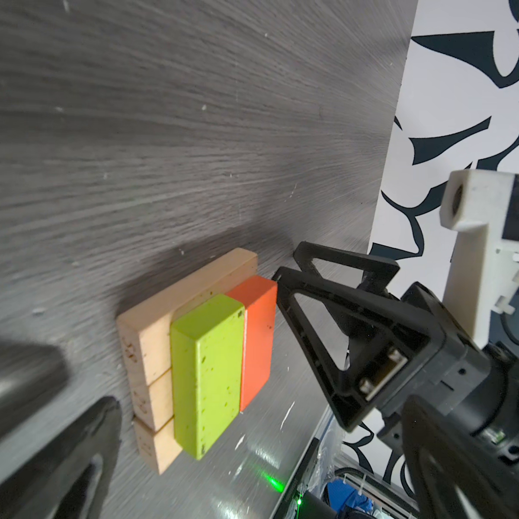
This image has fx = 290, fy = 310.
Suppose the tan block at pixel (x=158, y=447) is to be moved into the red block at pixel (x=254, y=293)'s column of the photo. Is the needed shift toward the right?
yes
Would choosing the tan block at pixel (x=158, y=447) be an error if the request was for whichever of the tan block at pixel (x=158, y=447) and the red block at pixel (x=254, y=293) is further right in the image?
yes
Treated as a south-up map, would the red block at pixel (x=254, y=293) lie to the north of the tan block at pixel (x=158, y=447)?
no
